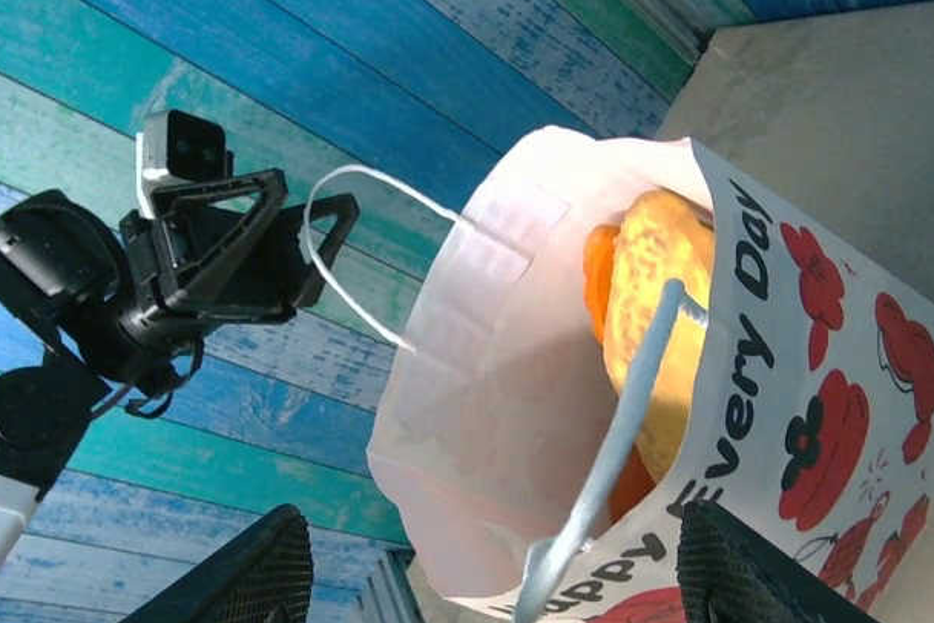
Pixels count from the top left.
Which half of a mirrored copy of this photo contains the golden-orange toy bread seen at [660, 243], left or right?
left
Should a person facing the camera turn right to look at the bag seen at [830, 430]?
no
